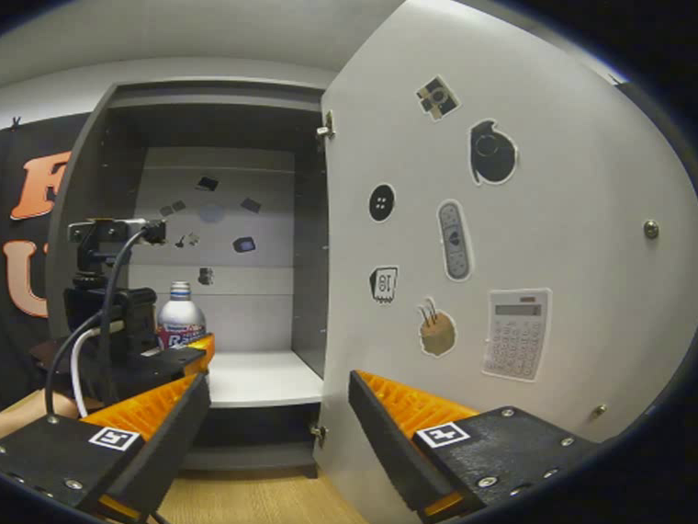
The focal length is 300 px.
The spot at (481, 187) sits 16.7 cm from the camera.
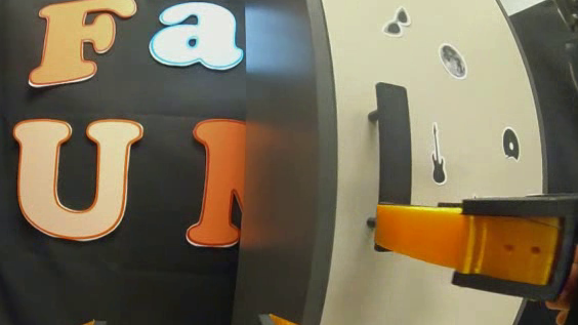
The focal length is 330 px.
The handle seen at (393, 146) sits 24.8 cm from the camera.
